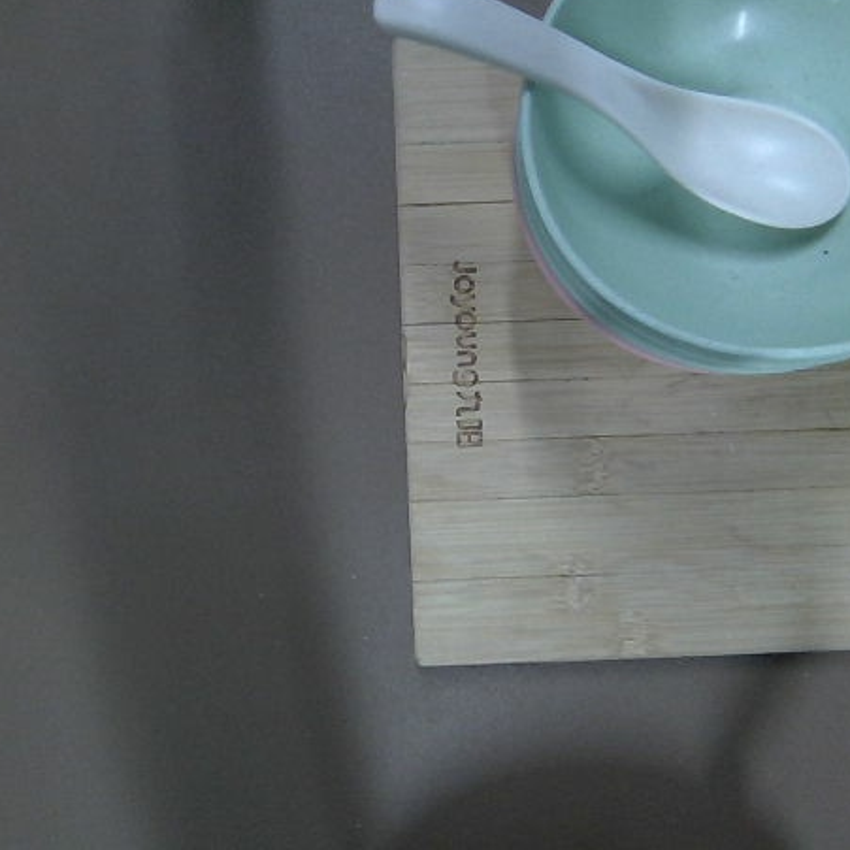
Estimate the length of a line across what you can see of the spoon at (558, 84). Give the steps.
True size ≈ 15.2 cm
Edges: (375, 13), (848, 196)
Size in pixels = sqrt((848 - 375)^2 + (196 - 13)^2) = 507 px
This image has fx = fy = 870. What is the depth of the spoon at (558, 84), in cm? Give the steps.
Depth = focal length * true size / size in pixels = 870 * 15.2 / 507 = 26.1 cm
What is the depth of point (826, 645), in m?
0.343
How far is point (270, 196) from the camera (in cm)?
34.1
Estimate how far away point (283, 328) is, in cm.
34.3
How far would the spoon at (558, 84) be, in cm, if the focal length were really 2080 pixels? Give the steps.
Depth = focal length * true size / size in pixels = 2080 * 15.2 / 507 = 62.4 cm
